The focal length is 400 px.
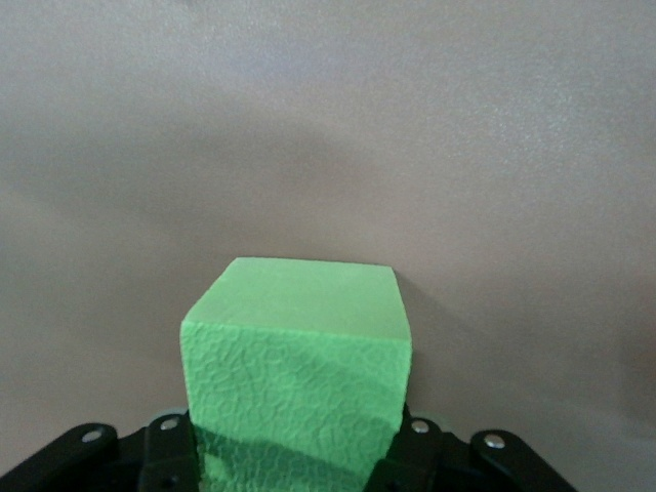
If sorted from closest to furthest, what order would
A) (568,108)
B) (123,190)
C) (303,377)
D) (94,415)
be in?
(303,377)
(568,108)
(123,190)
(94,415)

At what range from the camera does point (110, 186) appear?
154 mm

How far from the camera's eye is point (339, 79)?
135 mm

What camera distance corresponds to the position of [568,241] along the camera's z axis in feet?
0.460

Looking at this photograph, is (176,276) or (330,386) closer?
(330,386)

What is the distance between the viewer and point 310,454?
11.3cm

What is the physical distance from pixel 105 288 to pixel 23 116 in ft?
0.239

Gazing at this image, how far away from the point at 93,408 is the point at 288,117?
0.519 ft

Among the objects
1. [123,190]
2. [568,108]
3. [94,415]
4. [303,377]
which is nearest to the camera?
[303,377]

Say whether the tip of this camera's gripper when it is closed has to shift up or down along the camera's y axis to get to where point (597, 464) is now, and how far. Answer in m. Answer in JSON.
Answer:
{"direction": "down", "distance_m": 0.025}

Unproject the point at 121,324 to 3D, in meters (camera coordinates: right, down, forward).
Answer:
(-0.090, 0.032, 0.169)

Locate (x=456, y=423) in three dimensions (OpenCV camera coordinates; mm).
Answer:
(52, 71, 163)

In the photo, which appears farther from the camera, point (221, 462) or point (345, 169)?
point (345, 169)

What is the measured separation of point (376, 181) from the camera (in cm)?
14.3

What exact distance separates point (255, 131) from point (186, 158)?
0.029 m

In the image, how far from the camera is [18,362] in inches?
7.09

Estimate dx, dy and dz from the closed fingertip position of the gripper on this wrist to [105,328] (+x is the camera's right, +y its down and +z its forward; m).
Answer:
(-0.087, -0.028, 0.006)

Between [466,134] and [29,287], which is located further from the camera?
[29,287]

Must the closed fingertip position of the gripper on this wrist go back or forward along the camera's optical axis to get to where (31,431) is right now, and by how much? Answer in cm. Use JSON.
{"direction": "forward", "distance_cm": 2.5}

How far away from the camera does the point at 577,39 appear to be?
0.125 m

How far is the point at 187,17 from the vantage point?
0.446 feet

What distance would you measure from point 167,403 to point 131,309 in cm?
4.6

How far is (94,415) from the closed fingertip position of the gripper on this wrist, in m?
0.102

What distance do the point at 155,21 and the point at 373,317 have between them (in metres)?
0.126

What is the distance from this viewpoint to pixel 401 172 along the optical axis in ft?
0.462

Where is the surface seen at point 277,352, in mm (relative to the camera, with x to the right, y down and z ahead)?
(-14, 26, 103)

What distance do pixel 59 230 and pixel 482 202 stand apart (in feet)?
0.545
